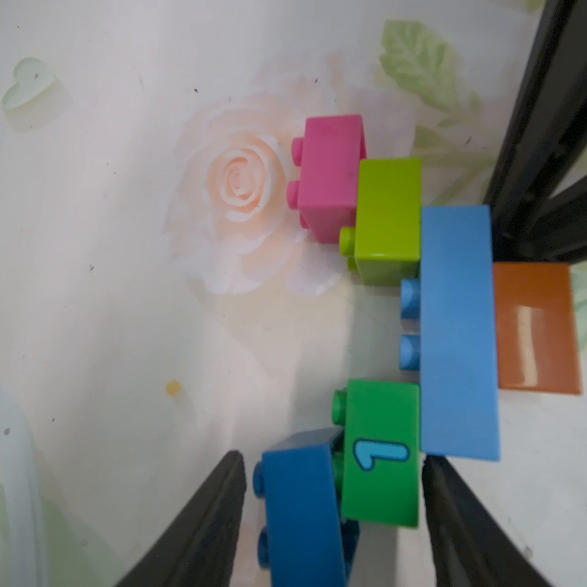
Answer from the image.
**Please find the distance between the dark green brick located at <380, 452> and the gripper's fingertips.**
1.7 centimetres

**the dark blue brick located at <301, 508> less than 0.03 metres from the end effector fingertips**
yes

